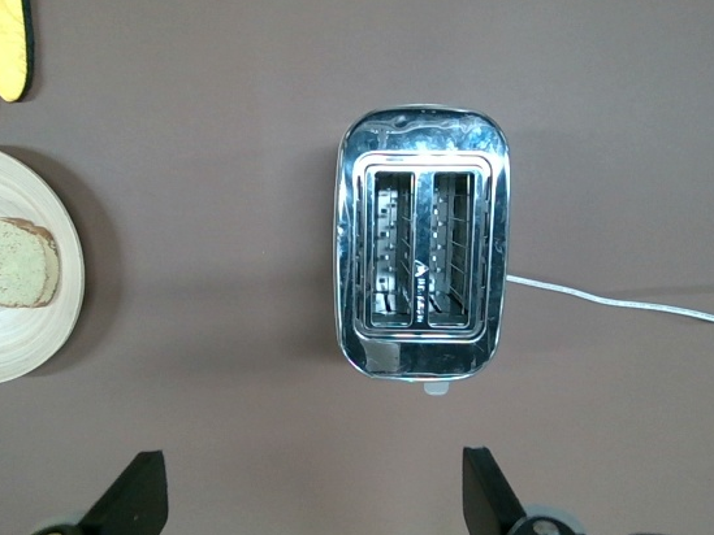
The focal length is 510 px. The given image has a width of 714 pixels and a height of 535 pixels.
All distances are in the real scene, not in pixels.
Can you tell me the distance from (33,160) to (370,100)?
429mm

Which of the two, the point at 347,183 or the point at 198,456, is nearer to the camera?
the point at 347,183

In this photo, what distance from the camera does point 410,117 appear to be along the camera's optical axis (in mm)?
435

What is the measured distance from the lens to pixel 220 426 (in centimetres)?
66.5

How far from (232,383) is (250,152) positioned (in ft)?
0.98

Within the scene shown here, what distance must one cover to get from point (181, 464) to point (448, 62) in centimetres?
62.2

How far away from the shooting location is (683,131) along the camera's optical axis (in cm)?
60.5

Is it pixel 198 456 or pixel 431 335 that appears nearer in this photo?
pixel 431 335

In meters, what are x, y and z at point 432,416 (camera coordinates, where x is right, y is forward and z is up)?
(0.099, 0.660, -0.196)

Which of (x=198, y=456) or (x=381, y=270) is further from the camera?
(x=198, y=456)

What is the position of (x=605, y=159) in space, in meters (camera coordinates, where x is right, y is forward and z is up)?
(0.300, 0.611, 0.131)

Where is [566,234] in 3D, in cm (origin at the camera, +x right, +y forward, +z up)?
(25.8, 62.4, 4.1)

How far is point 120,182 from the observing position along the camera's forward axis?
624 millimetres

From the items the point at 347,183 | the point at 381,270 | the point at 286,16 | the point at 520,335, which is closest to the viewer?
the point at 347,183

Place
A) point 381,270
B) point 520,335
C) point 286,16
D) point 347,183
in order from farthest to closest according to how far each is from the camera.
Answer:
point 520,335 > point 286,16 > point 381,270 > point 347,183

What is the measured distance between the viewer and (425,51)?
596 mm

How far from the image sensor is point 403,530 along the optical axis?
683 millimetres

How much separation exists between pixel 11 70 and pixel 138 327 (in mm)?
343

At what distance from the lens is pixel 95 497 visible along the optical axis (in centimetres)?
68.3

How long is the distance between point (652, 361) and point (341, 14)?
578 mm

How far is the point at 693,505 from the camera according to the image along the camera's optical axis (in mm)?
671

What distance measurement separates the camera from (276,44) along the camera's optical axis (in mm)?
597

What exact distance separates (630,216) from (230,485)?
2.049ft
